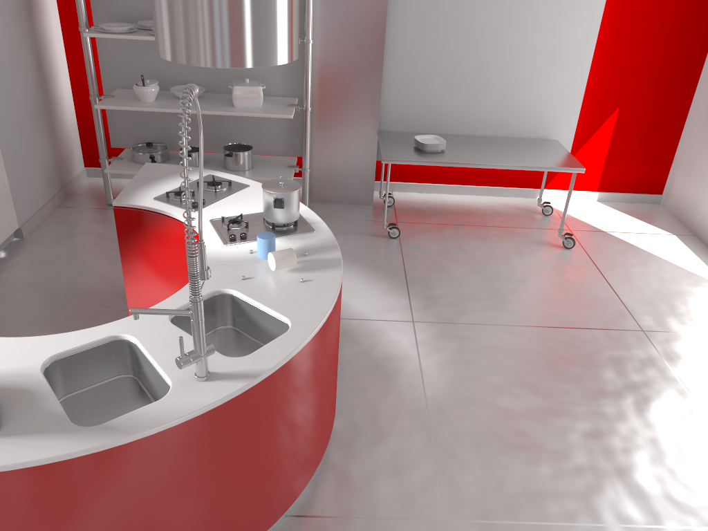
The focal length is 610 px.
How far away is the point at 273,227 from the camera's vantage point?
9.79 ft

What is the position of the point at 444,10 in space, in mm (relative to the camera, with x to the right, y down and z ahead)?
(712, -2001, 4801)

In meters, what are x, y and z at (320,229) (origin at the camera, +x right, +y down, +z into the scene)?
(-0.17, -0.18, 3.02)

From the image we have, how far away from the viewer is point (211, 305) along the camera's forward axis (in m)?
2.49

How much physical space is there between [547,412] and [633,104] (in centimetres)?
347

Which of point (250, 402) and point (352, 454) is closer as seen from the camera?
point (250, 402)

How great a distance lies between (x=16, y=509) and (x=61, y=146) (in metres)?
4.17

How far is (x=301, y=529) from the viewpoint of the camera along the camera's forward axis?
8.35ft

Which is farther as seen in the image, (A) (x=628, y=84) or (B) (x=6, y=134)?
(A) (x=628, y=84)

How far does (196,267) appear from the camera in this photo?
5.91 feet

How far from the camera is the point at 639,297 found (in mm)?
4354

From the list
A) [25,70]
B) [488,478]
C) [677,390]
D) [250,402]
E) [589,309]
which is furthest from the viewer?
[25,70]

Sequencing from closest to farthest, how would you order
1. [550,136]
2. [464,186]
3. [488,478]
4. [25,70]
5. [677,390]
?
[488,478], [677,390], [25,70], [550,136], [464,186]

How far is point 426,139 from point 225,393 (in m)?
3.41

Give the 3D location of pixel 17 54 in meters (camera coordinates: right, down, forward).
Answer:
(-2.45, -1.53, 4.46)

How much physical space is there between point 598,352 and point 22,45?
4.55 meters

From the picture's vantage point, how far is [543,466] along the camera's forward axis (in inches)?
115

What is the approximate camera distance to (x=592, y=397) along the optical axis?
337 cm

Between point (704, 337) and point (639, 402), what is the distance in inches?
37.5

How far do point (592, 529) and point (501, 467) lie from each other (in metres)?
0.46

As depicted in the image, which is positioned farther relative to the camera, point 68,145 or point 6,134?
point 68,145

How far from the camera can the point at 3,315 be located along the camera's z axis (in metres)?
3.75

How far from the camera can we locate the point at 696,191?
210 inches
